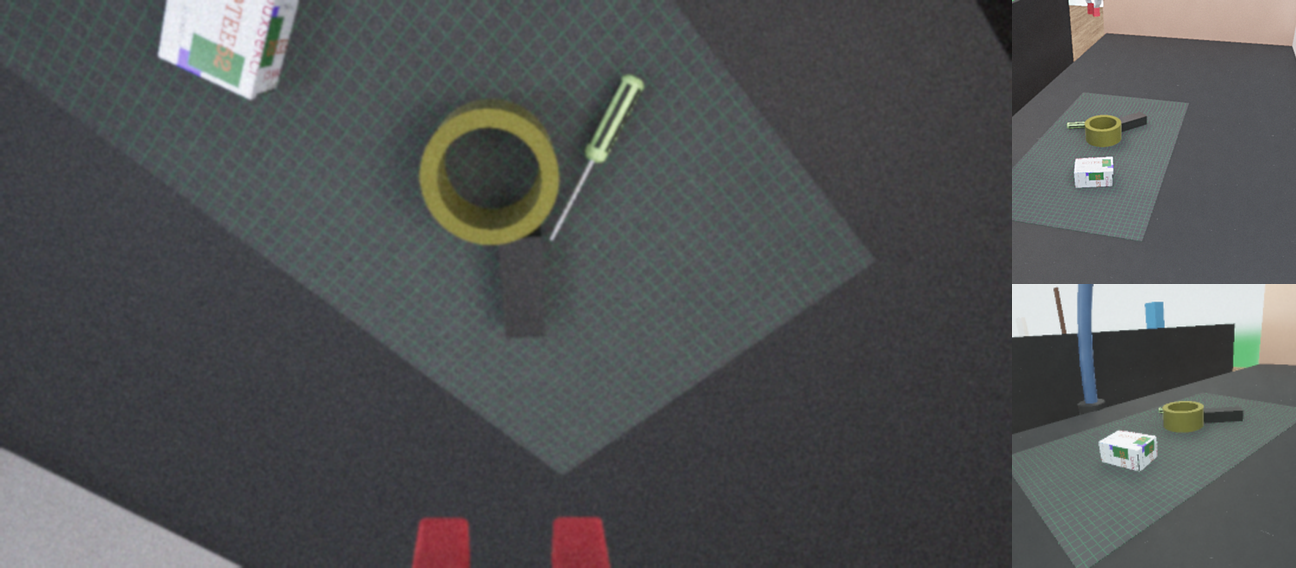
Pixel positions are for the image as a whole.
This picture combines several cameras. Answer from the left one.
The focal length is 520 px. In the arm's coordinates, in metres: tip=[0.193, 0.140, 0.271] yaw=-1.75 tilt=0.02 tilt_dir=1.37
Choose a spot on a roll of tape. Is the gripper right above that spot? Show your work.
Roll of tape: pixel (478, 216)
Spot straight below the gripper: (514, 161)
Gap right in the image ≈ -0.029 m
Gap up in the image ≈ -0.039 m
Image right, in the arm's axes = (cos(yaw), sin(yaw)) = (cos(-1.75), sin(-1.75)) = (-0.178, -0.984)
Image up, in the arm's axes = (-sin(yaw), cos(yaw)) = (0.984, -0.178)
Move = gap right * image right + gap up * image up = -0.029 * (-0.178, -0.984) + (-0.039) * (0.984, -0.178) = (-0.033, 0.035) m
New position = tip + move = (0.193, 0.140) + (-0.033, 0.035) = (0.160, 0.175) m
Length of the move = sqrt((-0.033)^2 + 0.035^2) = 0.048 m
Lined up (within 0.02 m)? 0.048 >= 0.02, so no
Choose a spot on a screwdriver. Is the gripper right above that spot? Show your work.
Screwdriver: pixel (608, 130)
Spot straight below the gripper: (514, 161)
Gap right in the image ≈ 0.069 m
Gap up in the image ≈ 0.028 m
Image right, in the arm's axes = (cos(yaw), sin(yaw)) = (cos(-1.75), sin(-1.75)) = (-0.178, -0.984)
Image up, in the arm's axes = (-sin(yaw), cos(yaw)) = (0.984, -0.178)
Move = gap right * image right + gap up * image up = 0.069 * (-0.178, -0.984) + 0.028 * (0.984, -0.178) = (0.015, -0.073) m
New position = tip + move = (0.193, 0.140) + (0.015, -0.073) = (0.208, 0.067) m
Length of the move = sqrt(0.015^2 + (-0.073)^2) = 0.075 m
Lined up (within 0.02 m)? 0.075 >= 0.02, so no
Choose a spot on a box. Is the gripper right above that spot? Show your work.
Box: pixel (230, 42)
Spot straight below the gripper: (514, 161)
Gap right in the image ≈ -0.186 m
Gap up in the image ≈ 0.090 m
Image right, in the arm's axes = (cos(yaw), sin(yaw)) = (cos(-1.75), sin(-1.75)) = (-0.178, -0.984)
Image up, in the arm's axes = (-sin(yaw), cos(yaw)) = (0.984, -0.178)
Move = gap right * image right + gap up * image up = -0.186 * (-0.178, -0.984) + 0.090 * (0.984, -0.178) = (0.122, 0.167) m
New position = tip + move = (0.193, 0.140) + (0.122, 0.167) = (0.315, 0.307) m
Length of the move = sqrt(0.122^2 + 0.167^2) = 0.207 m
Lined up (within 0.02 m)? 0.207 >= 0.02, so no
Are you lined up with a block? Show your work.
Block: pixel (522, 286)
Spot straight below the gripper: (514, 161)
Gap right in the image ≈ 0.007 m
Gap up in the image ≈ -0.098 m
Image right, in the arm's axes = (cos(yaw), sin(yaw)) = (cos(-1.75), sin(-1.75)) = (-0.178, -0.984)
Image up, in the arm's axes = (-sin(yaw), cos(yaw)) = (0.984, -0.178)
Move = gap right * image right + gap up * image up = 0.007 * (-0.178, -0.984) + (-0.098) * (0.984, -0.178) = (-0.098, 0.011) m
New position = tip + move = (0.193, 0.140) + (-0.098, 0.011) = (0.095, 0.151) m
Length of the move = sqrt((-0.098)^2 + 0.011^2) = 0.099 m
Lined up (within 0.02 m)? 0.099 >= 0.02, so no
